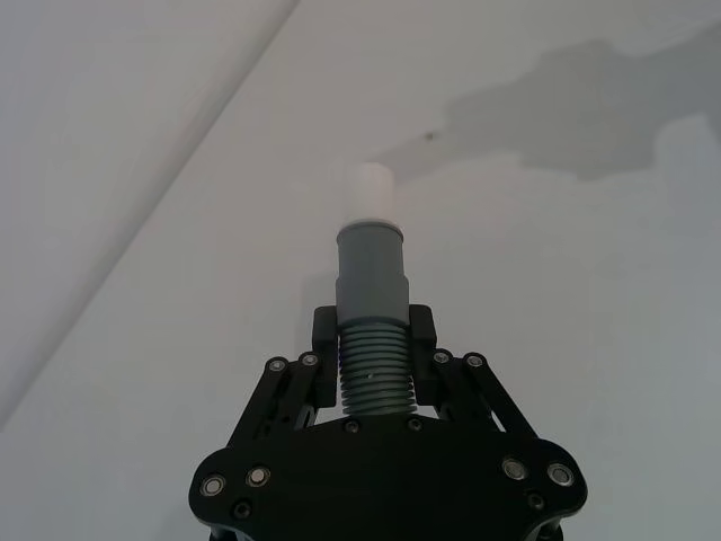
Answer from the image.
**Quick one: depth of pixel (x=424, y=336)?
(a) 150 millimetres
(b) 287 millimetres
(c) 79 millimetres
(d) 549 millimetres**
a

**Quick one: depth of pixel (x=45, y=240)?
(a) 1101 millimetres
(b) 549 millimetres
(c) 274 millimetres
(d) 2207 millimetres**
c

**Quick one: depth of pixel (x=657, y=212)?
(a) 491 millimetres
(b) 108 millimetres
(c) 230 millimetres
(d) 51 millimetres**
c

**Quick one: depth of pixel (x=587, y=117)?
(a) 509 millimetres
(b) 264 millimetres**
b

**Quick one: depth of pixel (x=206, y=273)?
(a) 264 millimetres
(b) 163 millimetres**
a

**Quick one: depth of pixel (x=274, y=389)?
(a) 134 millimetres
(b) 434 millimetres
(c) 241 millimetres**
a

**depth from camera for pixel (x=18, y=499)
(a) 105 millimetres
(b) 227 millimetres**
b

